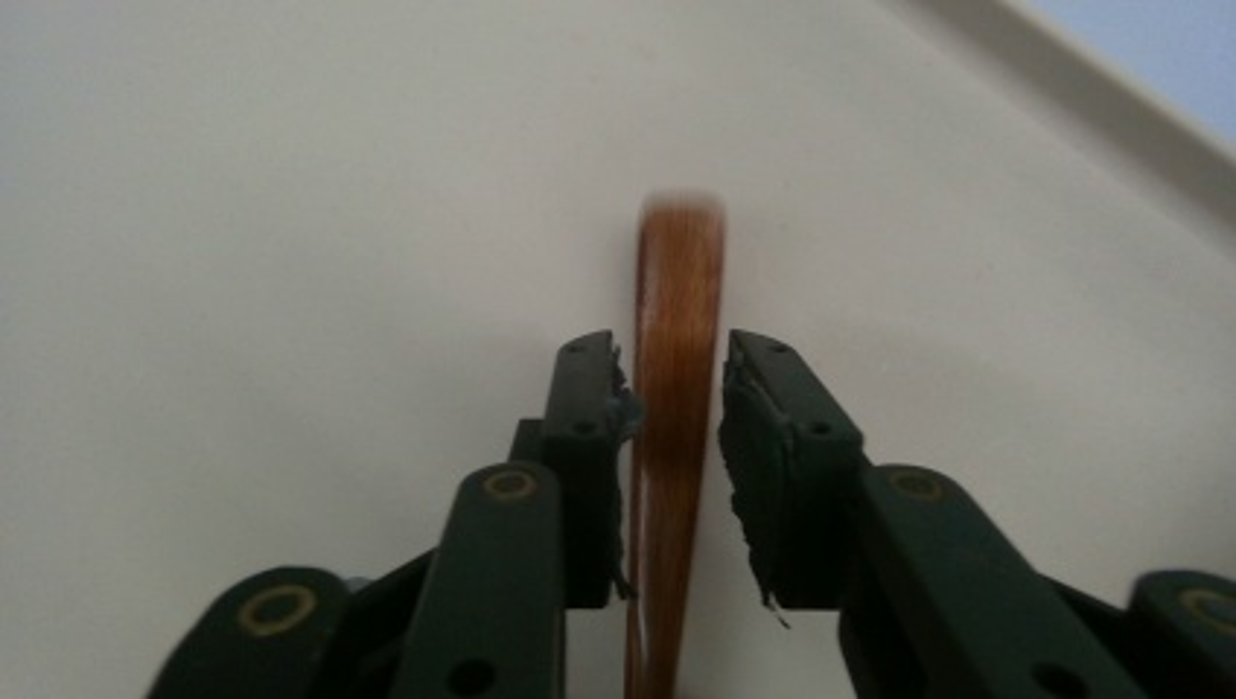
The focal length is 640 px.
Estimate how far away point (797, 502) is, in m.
0.074
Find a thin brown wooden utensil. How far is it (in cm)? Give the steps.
Pixel: (683, 222)
Opposite edges: (632, 446), (702, 450)
Size in the image = √((702 - 632)² + (450 - 446)²) = 70 px
Actual size ≈ 1.1 cm
Distance from the camera = focal length · actual size / size in the image = 640 · 1.1 / 70 = 10.1 cm
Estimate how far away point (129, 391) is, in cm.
15.0
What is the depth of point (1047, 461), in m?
0.122
